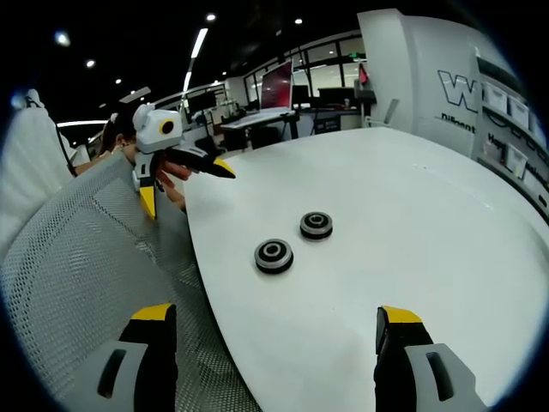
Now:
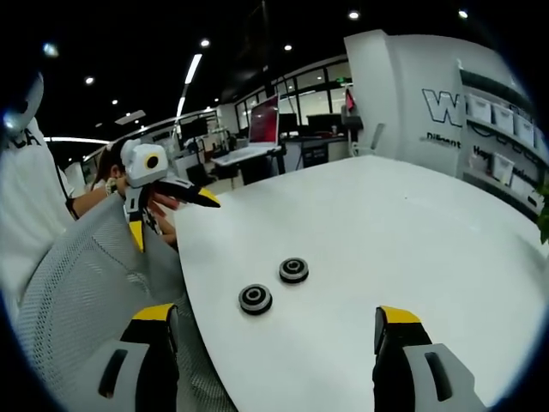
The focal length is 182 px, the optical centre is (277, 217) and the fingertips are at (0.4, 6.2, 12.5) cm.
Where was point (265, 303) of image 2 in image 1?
[285, 260]
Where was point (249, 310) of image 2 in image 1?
[266, 268]
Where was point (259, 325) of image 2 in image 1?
[277, 286]
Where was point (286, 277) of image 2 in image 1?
[308, 232]
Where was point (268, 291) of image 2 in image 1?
[288, 246]
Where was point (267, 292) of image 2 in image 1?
[287, 247]
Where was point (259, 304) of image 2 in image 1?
[278, 261]
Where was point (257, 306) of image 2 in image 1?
[276, 264]
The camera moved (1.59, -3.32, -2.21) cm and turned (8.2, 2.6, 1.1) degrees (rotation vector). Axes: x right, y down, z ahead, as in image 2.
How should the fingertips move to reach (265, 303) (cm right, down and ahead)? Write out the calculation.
Match in image 1: (285, 260)
Lens distortion: too large to triangulate
Estimated depth: about 20.8 cm
Right of the camera: about -1.5 cm
Down from the camera: about 10.7 cm
Offset = (right, down, depth) - fingertips = (-1.5, 10.7, 20.8) - (0.4, 6.2, 12.5) = (-1.9, 4.5, 8.3) cm
Between the fingers? no
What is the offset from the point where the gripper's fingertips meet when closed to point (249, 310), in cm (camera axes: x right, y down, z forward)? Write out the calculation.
Match in image 1: (266, 268)
Lens distortion: too large to triangulate
Estimated depth: about 20.6 cm
Right of the camera: about -3.5 cm
Down from the camera: about 11.7 cm
Offset = (right, down, depth) - fingertips = (-3.5, 11.7, 20.6) - (0.4, 6.2, 12.5) = (-3.9, 5.5, 8.1) cm
Between the fingers? no
